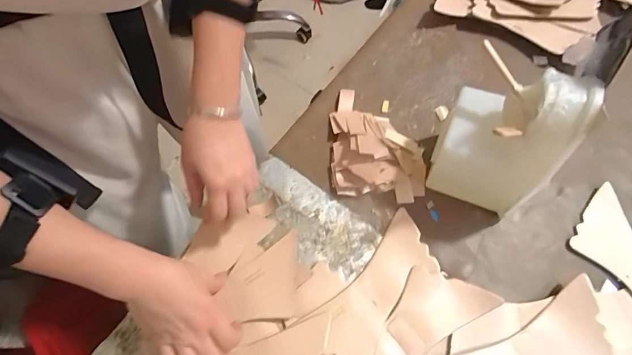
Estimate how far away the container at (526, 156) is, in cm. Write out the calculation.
Edges: (549, 68), (479, 207)
True size ~ 18.4 cm
Size in the image = sqrt((549 - 479)**2 + (207 - 68)**2) = 156 px
Focal length ~ 370 px
Distance = focal length * true size / size in the image = 370 * 18.4 / 156 = 43.6 cm
